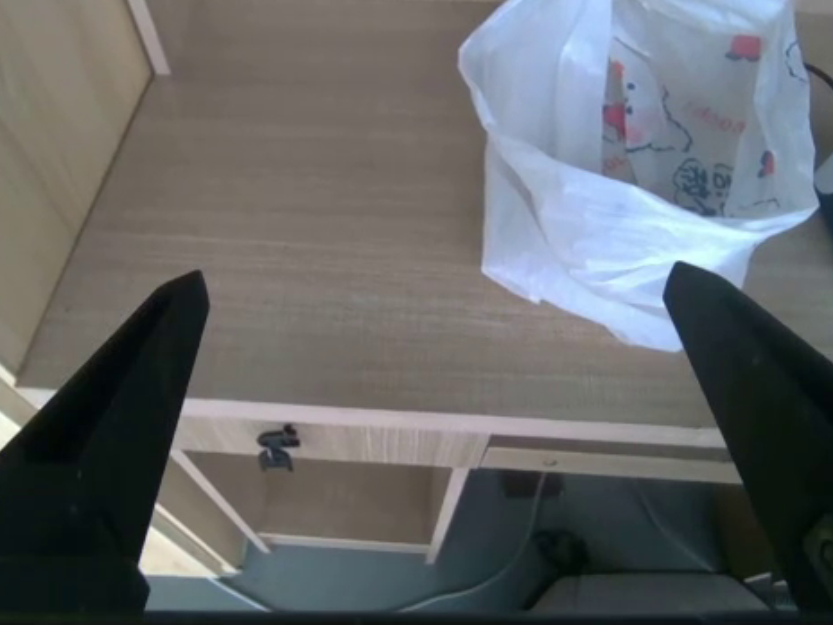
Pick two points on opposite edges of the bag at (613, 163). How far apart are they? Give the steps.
Real size: about 20.4 cm
Edge pixels: (484, 171), (812, 151)
Apparent size = sqrt((812 - 484)^2 + (171 - 151)^2) = 329 px
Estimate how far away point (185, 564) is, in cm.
79.6
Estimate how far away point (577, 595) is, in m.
0.925
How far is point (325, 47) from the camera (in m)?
0.564
